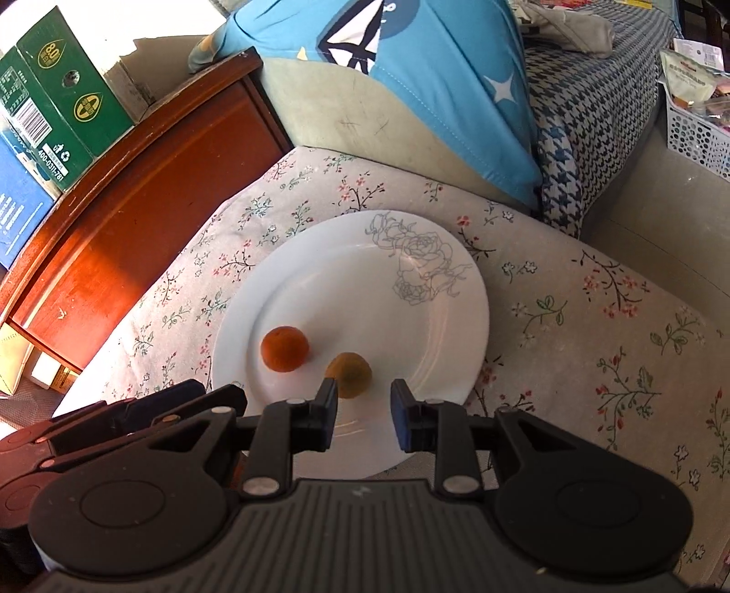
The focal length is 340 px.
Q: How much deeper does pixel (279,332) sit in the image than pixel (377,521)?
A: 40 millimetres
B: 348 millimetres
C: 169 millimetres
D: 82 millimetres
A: C
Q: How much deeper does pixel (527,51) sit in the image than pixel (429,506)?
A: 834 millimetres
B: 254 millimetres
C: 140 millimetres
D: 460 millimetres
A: B
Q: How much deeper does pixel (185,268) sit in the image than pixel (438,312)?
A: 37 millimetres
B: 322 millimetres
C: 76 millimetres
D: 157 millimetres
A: D
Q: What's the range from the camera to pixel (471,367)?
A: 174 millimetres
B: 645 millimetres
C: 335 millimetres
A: A
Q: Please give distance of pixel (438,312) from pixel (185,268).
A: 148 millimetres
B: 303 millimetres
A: B
